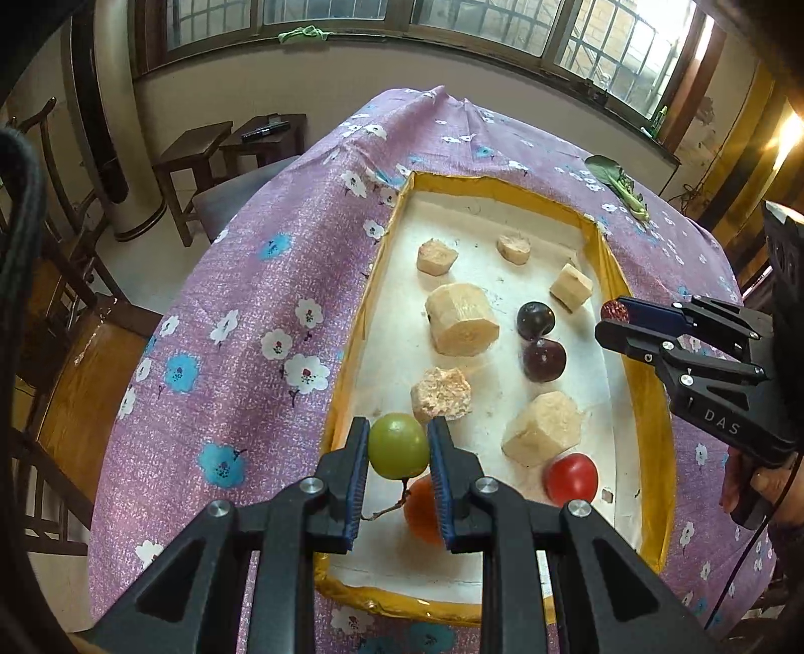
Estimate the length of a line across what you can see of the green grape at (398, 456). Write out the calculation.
Physical size ≈ 2.5 cm
Edges: (398, 412), (398, 480)
Apparent size = 480 − 412 = 68 px
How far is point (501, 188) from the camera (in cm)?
23.6
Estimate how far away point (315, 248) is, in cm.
18.1
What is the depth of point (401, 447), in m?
0.103
